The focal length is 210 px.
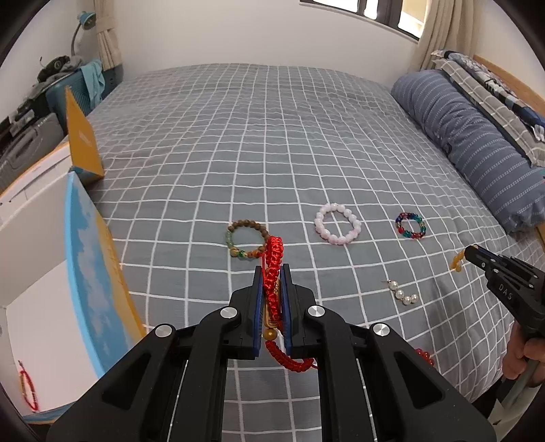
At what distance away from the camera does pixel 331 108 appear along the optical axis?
0.627 meters

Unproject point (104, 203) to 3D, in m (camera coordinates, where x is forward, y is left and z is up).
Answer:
(0.279, 0.289, 0.035)

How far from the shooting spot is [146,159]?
371mm

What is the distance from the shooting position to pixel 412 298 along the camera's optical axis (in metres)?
0.216

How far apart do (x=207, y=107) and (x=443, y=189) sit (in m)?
0.710

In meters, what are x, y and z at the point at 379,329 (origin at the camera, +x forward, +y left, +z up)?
(0.060, -0.039, -0.038)

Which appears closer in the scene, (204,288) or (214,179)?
(204,288)

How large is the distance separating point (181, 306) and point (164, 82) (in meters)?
0.952

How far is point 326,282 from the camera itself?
0.231m

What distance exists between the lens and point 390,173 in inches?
15.89

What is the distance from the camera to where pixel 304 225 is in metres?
0.282

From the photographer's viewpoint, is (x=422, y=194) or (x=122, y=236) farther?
(x=422, y=194)

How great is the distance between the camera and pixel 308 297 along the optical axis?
8.8cm

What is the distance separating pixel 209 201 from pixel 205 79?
0.729 meters

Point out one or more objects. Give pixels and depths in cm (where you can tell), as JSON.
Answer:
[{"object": "wooden bead bracelet", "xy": [246, 239]}, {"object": "pink bead bracelet", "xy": [337, 227]}, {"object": "open blue-and-yellow box", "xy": [91, 272]}, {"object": "grey checked bedspread", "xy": [272, 153], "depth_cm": 40.2}, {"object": "red bead bracelet", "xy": [424, 356]}, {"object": "red braided bracelet", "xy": [274, 258]}]

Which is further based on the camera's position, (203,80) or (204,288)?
(203,80)

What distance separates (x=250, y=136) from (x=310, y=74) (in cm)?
63.6

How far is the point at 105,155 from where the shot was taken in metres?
0.380
